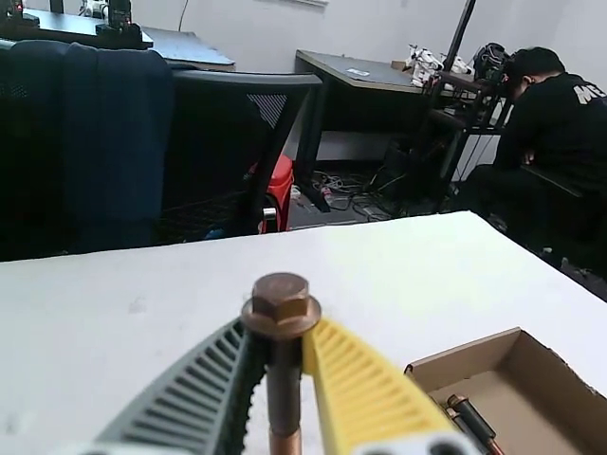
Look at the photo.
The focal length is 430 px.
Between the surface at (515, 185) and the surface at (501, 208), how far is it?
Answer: 4.2 inches
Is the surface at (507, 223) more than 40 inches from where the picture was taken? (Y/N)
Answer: Y
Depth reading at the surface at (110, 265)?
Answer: 22.3 inches
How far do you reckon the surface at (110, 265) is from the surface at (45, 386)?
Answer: 7.7 inches
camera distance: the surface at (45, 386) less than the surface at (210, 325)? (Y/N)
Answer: Y
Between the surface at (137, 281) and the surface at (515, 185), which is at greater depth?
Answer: the surface at (515, 185)
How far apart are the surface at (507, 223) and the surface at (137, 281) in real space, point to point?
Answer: 60.8 inches
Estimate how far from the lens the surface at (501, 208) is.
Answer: 67.8 inches
